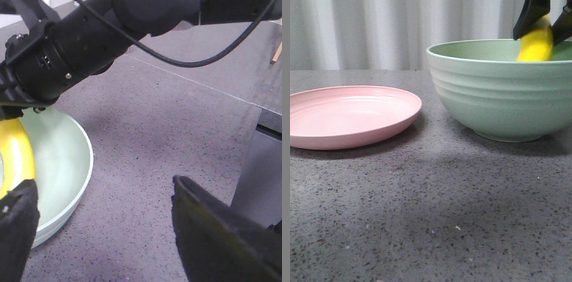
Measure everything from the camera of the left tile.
From the tips of the fingers, how far is it to the bowl at 66,171?
1: 18.2 inches 2: 58.2 inches 3: 32.5 inches 4: 10.1 inches
4: 10.1 inches
Is the banana at 15,154 right of the gripper or left of it?
1: left 2: right
1: left
How far does the banana at 15,154 lie from the point of view of this shot?
1: 47.9 inches 2: 25.1 inches 3: 6.9 inches 4: 13.1 inches
4: 13.1 inches
